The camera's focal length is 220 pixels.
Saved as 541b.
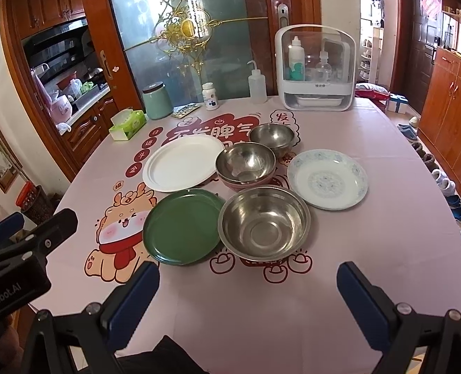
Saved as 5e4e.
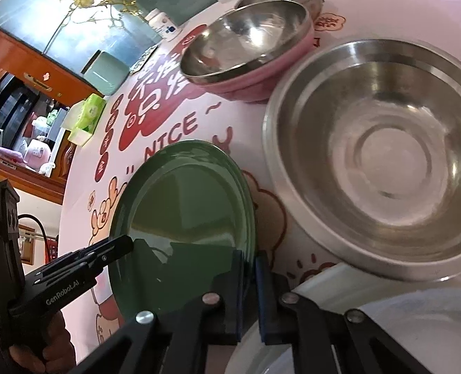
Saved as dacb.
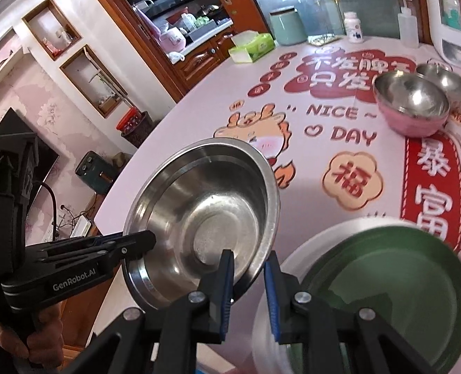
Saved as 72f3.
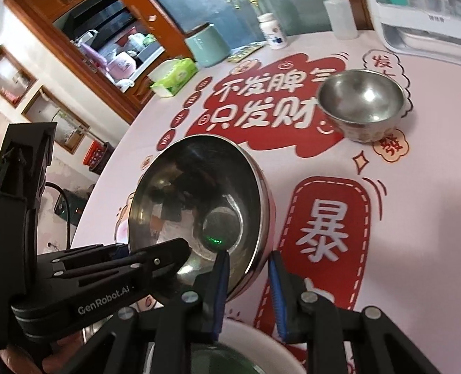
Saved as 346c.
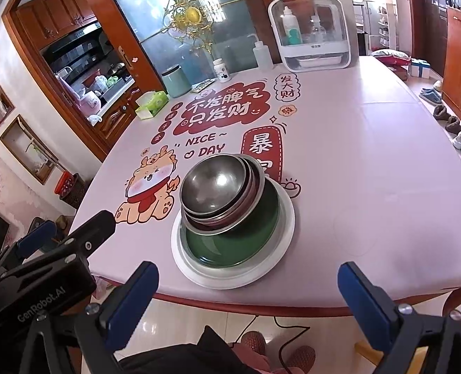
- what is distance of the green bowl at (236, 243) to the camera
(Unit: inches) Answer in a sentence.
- In this image, the depth of the green bowl at (236, 243) is roughly 12.0 inches.
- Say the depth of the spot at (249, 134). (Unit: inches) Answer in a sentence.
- Looking through the camera, the spot at (249, 134) is about 20.6 inches away.
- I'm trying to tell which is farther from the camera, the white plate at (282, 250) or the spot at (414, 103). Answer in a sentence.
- Between the white plate at (282, 250) and the spot at (414, 103), the one lying at greater depth is the spot at (414, 103).
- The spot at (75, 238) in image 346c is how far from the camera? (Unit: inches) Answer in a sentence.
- The photo places the spot at (75, 238) in image 346c at a depth of 3.9 inches.
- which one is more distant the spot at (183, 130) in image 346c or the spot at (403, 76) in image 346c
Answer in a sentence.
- Of the two, the spot at (183, 130) in image 346c and the spot at (403, 76) in image 346c, the farther is the spot at (403, 76) in image 346c.
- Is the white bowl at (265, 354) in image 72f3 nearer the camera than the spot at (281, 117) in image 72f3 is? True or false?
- true
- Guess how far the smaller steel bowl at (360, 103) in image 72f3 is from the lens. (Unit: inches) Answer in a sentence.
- Along the camera's viewing axis, the smaller steel bowl at (360, 103) in image 72f3 is 8.6 inches out.
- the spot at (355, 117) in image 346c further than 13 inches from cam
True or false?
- true
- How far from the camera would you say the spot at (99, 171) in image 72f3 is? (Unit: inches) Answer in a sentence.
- The distance between the camera and the spot at (99, 171) in image 72f3 comes out to 53.7 inches.
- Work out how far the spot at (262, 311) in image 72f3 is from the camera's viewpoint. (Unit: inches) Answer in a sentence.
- The spot at (262, 311) in image 72f3 appears at a camera distance of 7.6 inches.
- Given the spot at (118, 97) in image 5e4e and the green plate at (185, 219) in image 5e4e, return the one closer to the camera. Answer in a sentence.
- Of the spot at (118, 97) in image 5e4e and the green plate at (185, 219) in image 5e4e, the lower depth value goes to the green plate at (185, 219) in image 5e4e.
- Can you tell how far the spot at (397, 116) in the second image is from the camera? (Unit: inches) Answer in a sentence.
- From where the picture was taken, the spot at (397, 116) in the second image is about 4.3 inches away.
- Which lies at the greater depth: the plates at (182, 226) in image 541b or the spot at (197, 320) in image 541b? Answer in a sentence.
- Of the plates at (182, 226) in image 541b and the spot at (197, 320) in image 541b, the more distant from the viewpoint is the plates at (182, 226) in image 541b.
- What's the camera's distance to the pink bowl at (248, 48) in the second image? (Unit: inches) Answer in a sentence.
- The pink bowl at (248, 48) in the second image appears at a camera distance of 6.6 inches.
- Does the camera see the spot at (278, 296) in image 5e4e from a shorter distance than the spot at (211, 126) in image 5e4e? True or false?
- true
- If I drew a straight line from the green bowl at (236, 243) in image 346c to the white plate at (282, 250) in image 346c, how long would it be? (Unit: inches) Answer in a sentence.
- The white plate at (282, 250) in image 346c lies at a distance from the green bowl at (236, 243) in image 346c of about 2.6 inches.
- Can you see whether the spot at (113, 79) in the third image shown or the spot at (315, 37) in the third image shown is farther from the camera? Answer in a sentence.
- Of the pair the spot at (113, 79) in the third image shown and the spot at (315, 37) in the third image shown, the one farther out is the spot at (113, 79) in the third image shown.
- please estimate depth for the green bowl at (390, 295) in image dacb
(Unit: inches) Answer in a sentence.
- As far as I can tell, the green bowl at (390, 295) in image dacb is 5.0 inches from the camera.
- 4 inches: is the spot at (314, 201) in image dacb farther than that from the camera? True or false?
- true
